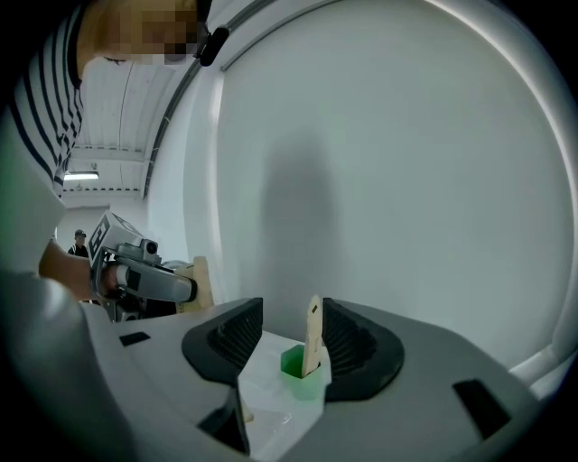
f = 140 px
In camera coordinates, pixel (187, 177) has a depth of 51.9 cm.
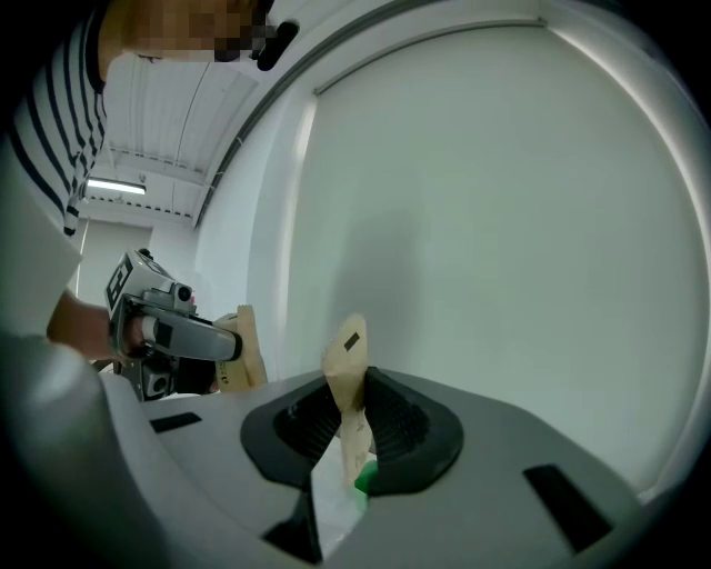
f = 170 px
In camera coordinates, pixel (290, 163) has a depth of 67.3 cm.
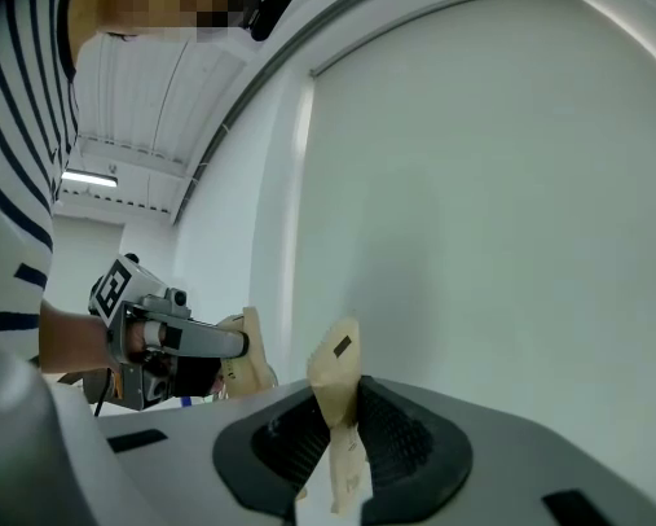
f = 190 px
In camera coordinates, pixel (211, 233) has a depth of 111.3 cm.
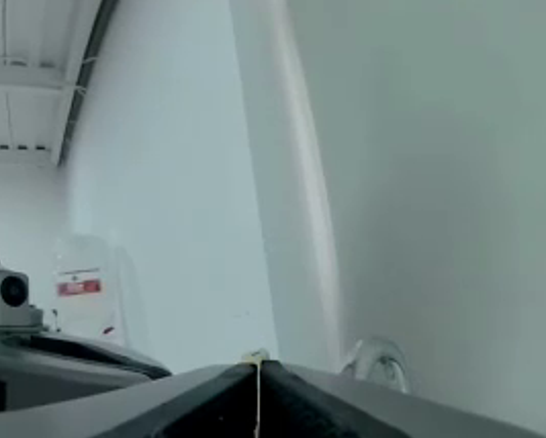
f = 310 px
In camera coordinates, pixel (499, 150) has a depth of 37.9 cm.
